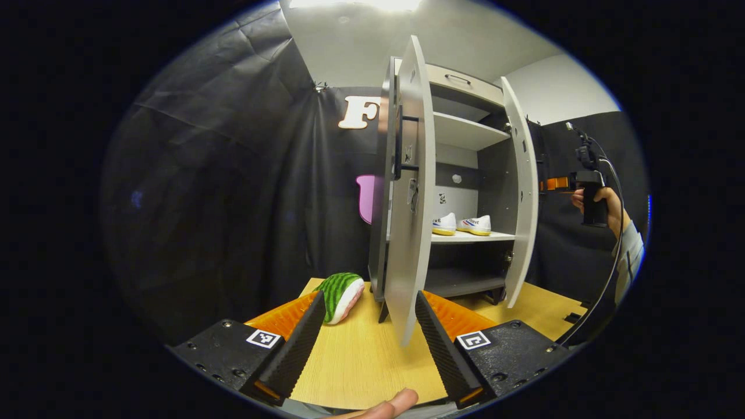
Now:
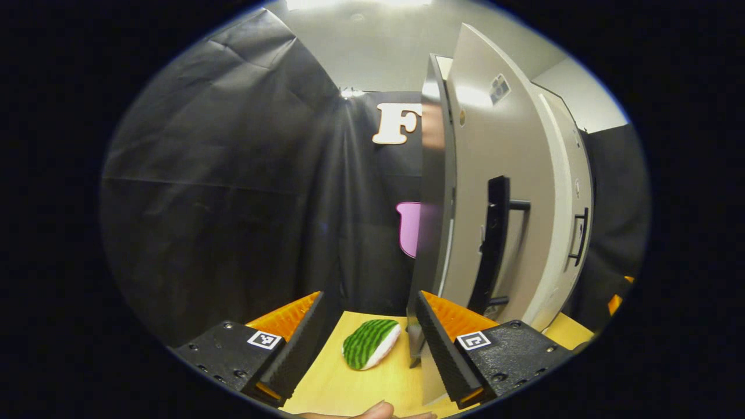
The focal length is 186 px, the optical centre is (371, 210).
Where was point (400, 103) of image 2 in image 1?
[364, 96]
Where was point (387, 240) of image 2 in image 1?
[347, 210]
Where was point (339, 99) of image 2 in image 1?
[313, 92]
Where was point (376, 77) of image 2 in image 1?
[346, 74]
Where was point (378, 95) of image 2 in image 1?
[346, 89]
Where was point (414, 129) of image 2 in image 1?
[373, 117]
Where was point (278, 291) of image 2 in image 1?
[252, 244]
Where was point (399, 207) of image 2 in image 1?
[358, 179]
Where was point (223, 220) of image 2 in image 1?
[223, 165]
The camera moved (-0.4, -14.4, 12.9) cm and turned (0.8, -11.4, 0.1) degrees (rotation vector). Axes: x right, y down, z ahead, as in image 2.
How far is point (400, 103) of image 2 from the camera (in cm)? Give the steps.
Same point in image 1: (364, 96)
Lens distortion: too large to triangulate
Depth ~ 78.7 cm
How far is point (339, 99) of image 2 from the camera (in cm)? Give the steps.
Same point in image 1: (313, 92)
Lens distortion: too large to triangulate
Depth ~ 81.7 cm
